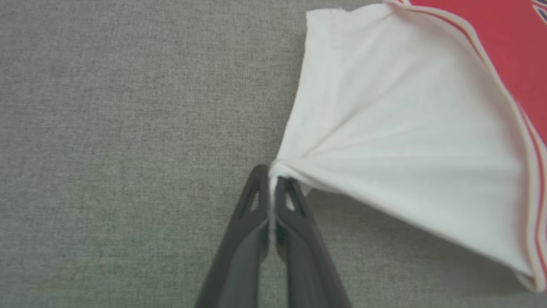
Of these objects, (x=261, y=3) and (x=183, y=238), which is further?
(x=261, y=3)

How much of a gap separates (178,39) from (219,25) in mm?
24

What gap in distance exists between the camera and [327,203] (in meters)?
0.13

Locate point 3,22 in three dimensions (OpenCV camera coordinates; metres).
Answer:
(-0.146, -0.072, 0.146)

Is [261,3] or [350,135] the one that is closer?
[350,135]

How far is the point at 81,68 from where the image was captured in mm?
139

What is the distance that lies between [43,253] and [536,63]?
26.9 cm

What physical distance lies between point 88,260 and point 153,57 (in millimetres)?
99

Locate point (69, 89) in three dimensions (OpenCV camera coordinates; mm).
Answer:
(-98, -31, 134)

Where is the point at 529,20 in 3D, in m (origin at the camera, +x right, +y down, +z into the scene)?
(0.163, -0.085, 0.186)

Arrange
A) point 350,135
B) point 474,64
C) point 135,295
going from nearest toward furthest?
point 135,295
point 350,135
point 474,64

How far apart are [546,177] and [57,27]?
0.836 feet

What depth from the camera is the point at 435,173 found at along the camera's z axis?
133 mm

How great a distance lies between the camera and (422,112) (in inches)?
5.68

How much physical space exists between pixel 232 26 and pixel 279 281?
0.13 m

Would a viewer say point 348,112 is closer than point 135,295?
No

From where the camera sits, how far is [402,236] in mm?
131

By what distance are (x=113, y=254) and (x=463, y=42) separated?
20.6cm

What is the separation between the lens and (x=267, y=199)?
86 millimetres

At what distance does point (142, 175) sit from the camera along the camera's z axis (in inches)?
4.92

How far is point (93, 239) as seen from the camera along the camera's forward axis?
0.12 metres

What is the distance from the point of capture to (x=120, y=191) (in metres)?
0.12

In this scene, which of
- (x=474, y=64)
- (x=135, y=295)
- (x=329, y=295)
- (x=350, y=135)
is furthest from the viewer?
(x=474, y=64)
